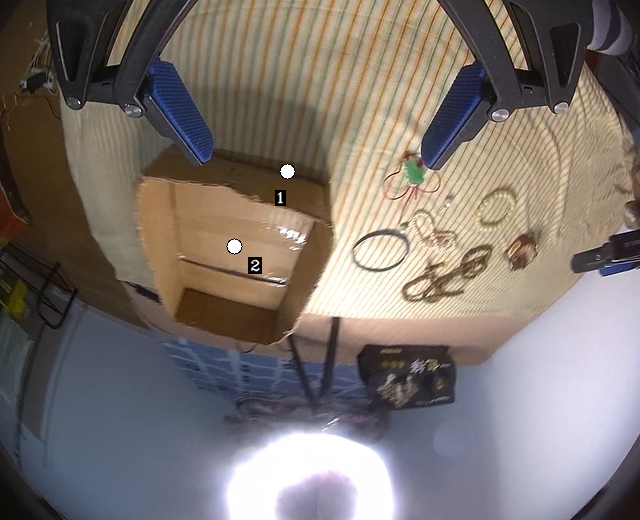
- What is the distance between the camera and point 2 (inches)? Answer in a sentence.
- The camera is 11 inches from point 2.
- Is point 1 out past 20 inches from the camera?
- no
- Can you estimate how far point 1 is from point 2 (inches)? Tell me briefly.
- Somewhere around 5 inches.
